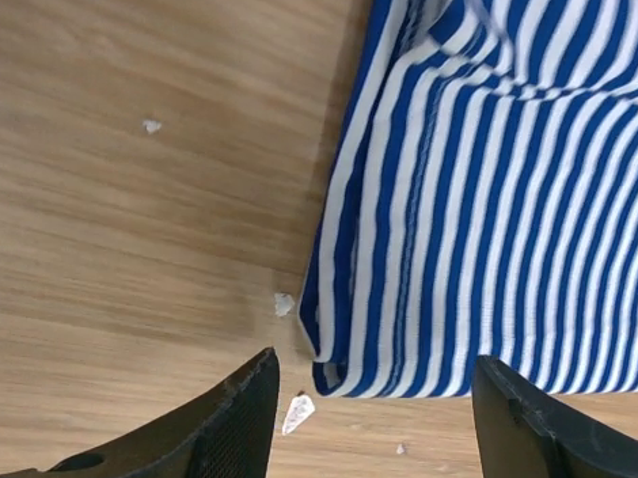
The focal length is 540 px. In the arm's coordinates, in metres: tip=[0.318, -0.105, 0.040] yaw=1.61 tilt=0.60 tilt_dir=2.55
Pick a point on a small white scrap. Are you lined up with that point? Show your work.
Small white scrap: pixel (300, 409)
Spot straight below the gripper: (358, 336)
Offset right in the picture ≈ -0.018 m
Offset up in the picture ≈ -0.028 m
Picture right, in the arm's axes = (cos(yaw), sin(yaw)) = (cos(1.61), sin(1.61)) = (-0.039, 0.999)
Picture up, in the arm's axes = (-sin(yaw), cos(yaw)) = (-0.999, -0.039)
Move = offset right × picture right + offset up × picture up = -0.018 × (-0.039, 0.999) + (-0.028) × (-0.999, -0.039) = (0.029, -0.017) m
Target = tip + move = (0.318, -0.105) + (0.029, -0.017) = (0.347, -0.122) m
Distance to move = √(0.029² + (-0.017)²) = 0.034 m
Lined up (within 0.02 m)? 0.034 ≥ 0.02, so no
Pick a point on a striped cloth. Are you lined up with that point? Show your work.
Striped cloth: pixel (577, 186)
Spot straight below the gripper: (358, 336)
Offset right in the picture ≈ 0.080 m
Offset up in the picture ≈ 0.040 m
Picture right, in the arm's axes = (cos(yaw), sin(yaw)) = (cos(1.61), sin(1.61)) = (-0.039, 0.999)
Picture up, in the arm's axes = (-sin(yaw), cos(yaw)) = (-0.999, -0.039)
Move = offset right × picture right + offset up × picture up = 0.080 × (-0.039, 0.999) + 0.040 × (-0.999, -0.039) = (-0.043, 0.078) m
Target = tip + move = (0.318, -0.105) + (-0.043, 0.078) = (0.275, -0.027) m
Distance to move = √((-0.043)² + 0.078²) = 0.089 m
Lined up (within 0.02 m)? 0.089 ≥ 0.02, so no
